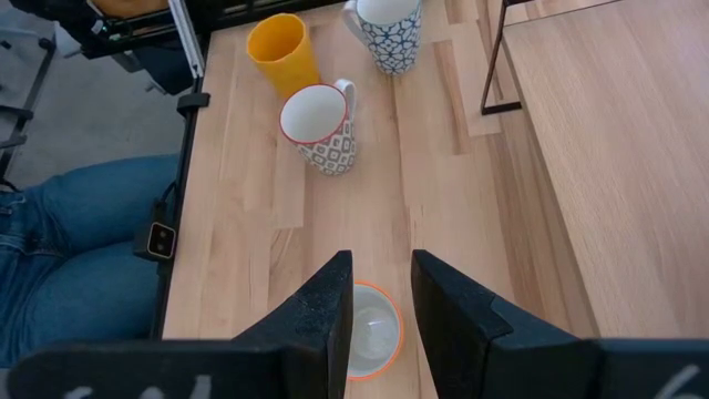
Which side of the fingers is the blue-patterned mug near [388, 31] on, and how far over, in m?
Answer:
Right: 0.037 m.
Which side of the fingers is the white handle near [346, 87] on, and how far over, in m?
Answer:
Left: 0.017 m.
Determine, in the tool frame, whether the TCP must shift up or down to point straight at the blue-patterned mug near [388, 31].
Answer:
Up.
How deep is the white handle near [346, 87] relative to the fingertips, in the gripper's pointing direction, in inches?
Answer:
Around 14.6 in.
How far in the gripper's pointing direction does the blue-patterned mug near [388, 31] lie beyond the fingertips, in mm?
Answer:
Around 412 mm.
